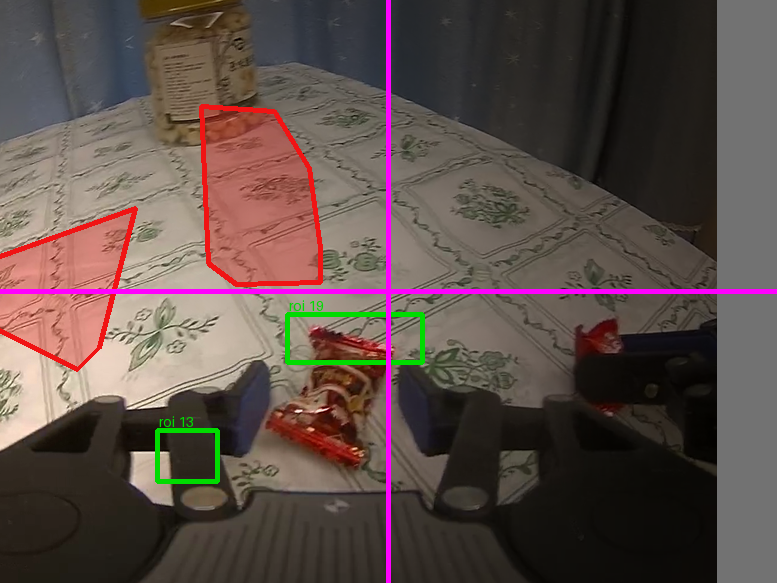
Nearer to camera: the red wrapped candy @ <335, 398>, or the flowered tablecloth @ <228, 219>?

the red wrapped candy

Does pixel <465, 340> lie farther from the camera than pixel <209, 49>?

no

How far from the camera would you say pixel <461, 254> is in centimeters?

23.4 cm

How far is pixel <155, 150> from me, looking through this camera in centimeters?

34.3 cm

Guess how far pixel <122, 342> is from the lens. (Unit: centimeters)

18.3 cm

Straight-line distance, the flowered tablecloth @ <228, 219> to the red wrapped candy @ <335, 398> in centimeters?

15.1 cm

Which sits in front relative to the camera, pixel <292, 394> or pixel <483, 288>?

pixel <292, 394>

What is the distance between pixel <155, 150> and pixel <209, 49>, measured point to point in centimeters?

9.9 cm

